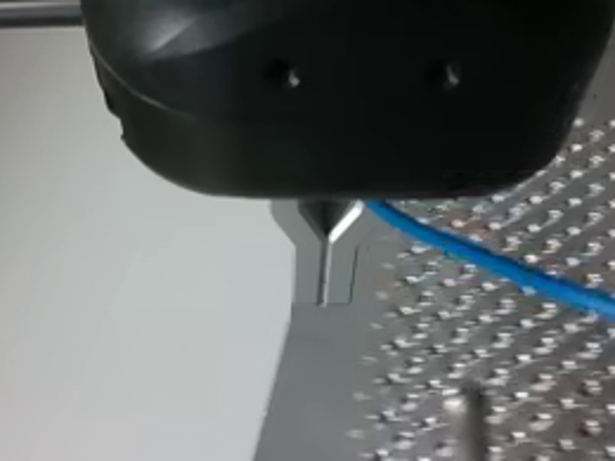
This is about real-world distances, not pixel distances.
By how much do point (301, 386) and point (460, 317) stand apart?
0.296 ft

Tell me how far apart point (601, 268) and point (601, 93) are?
12.7cm

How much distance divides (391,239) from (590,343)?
0.390 ft

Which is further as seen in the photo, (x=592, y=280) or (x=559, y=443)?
(x=592, y=280)

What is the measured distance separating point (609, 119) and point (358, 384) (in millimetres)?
220

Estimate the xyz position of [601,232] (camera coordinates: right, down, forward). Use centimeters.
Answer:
(15.7, 0.1, 39.3)

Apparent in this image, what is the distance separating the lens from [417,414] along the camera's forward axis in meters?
0.353

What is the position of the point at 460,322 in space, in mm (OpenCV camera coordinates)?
(79, 48, 378)

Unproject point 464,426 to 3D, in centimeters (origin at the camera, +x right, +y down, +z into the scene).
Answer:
(4.3, 5.3, 19.7)

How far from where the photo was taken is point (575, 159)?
1.394 ft

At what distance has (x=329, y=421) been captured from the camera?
14.15 inches

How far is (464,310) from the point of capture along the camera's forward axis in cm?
38.2

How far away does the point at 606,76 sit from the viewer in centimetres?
45.7

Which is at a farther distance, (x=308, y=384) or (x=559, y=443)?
(x=308, y=384)

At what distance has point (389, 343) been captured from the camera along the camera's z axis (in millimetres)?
379

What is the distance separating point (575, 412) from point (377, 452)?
94 mm

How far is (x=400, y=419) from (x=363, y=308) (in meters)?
0.067

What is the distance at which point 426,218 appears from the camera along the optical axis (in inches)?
16.67

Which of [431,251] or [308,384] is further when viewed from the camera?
[431,251]

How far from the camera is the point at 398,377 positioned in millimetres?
367

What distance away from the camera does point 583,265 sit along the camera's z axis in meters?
0.383

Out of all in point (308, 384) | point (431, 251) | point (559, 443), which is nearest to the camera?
point (559, 443)

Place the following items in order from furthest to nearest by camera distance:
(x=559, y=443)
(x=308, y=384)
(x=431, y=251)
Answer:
(x=431, y=251)
(x=308, y=384)
(x=559, y=443)
